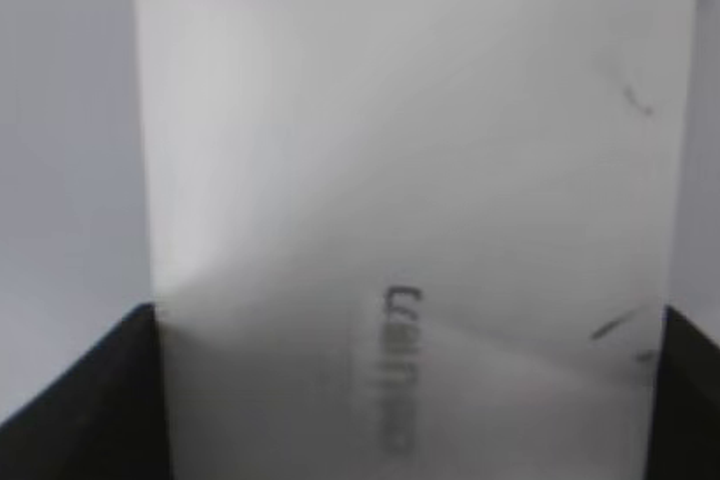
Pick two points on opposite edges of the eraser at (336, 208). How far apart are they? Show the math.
Physical size ≈ 5.9 cm
Endpoints: (150, 208), (675, 208)
Apparent size = 675 - 150 = 525 px
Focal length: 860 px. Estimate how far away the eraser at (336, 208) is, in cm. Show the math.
Depth = focal length × physical size / apparent size = 860 × 5.9 / 525 = 9.7 cm
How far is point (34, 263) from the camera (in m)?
0.14
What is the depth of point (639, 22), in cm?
8.9
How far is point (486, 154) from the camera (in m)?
0.09
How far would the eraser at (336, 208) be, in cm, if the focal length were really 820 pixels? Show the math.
Depth = focal length × physical size / apparent size = 820 × 5.9 / 525 = 9.2 cm
